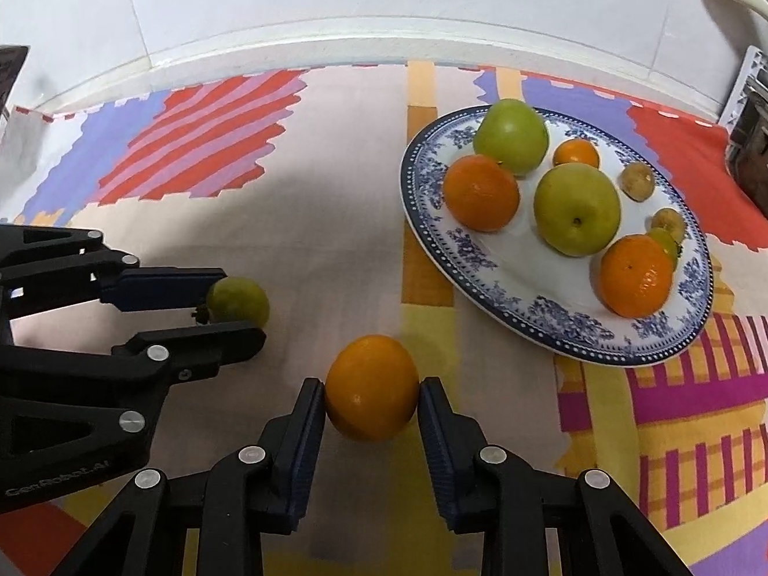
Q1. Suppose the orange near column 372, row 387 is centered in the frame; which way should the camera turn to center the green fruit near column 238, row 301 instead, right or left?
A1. Left.

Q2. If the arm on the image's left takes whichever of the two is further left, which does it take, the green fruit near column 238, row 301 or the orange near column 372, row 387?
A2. The green fruit.

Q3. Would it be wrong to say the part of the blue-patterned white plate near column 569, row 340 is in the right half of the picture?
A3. No.

